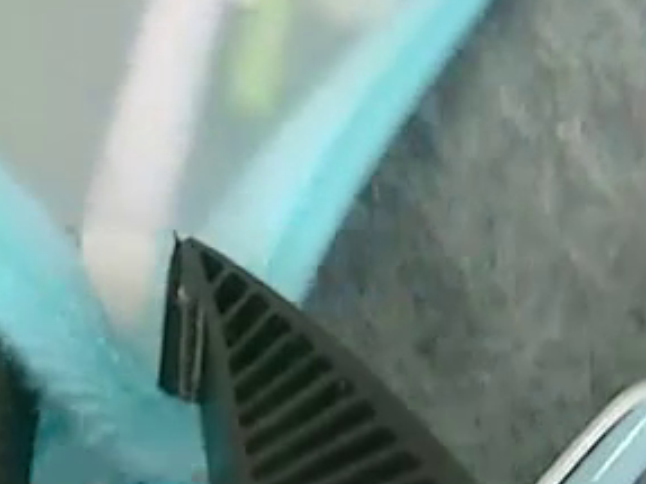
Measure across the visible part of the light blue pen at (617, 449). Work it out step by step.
Real size ≈ 1.6 cm
Endpoints: (588, 424), (644, 472)
Size in the image = sqrt((644 - 588)^2 + (472 - 424)^2) = 74 px
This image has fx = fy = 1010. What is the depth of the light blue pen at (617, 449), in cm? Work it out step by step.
Depth = focal length * real size / size in the image = 1010 * 1.6 / 74 = 21.8 cm
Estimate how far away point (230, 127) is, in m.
0.201
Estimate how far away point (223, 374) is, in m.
0.111
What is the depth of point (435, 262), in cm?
21.9
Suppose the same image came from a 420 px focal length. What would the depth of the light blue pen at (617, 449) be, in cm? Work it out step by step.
Depth = focal length * real size / size in the image = 420 * 1.6 / 74 = 9.1 cm
